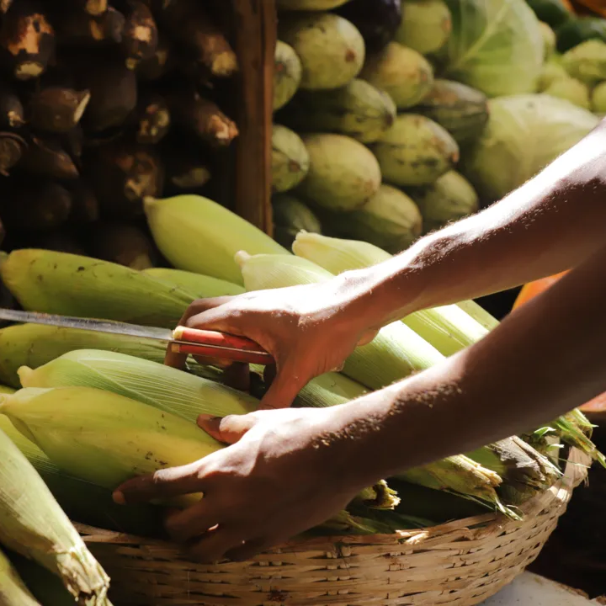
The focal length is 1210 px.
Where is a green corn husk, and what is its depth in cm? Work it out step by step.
Position in the image: (141, 382)
Endpoints: (21, 368), (259, 404)
Size in the image = √((259 − 21)² + (404 − 368)²) = 241 px
Physical size ≈ 18.8 cm
Distance from the camera = focal length × physical size / size in the image = 1210 × 18.8 / 241 = 94.4 cm
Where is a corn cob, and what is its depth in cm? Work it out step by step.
Position in the image: (119, 438)
Endpoints: (1, 411), (396, 501)
Size in the image = √((396 − 1)² + (501 − 411)²) = 405 px
Physical size ≈ 30.2 cm
Distance from the camera = focal length × physical size / size in the image = 1210 × 30.2 / 405 = 90.2 cm
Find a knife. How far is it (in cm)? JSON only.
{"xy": [166, 335], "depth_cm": 93.8}
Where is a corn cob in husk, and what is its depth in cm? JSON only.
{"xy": [90, 289], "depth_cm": 110.8}
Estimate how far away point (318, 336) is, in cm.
91.0
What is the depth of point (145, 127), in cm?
128.7
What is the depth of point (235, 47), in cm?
135.5
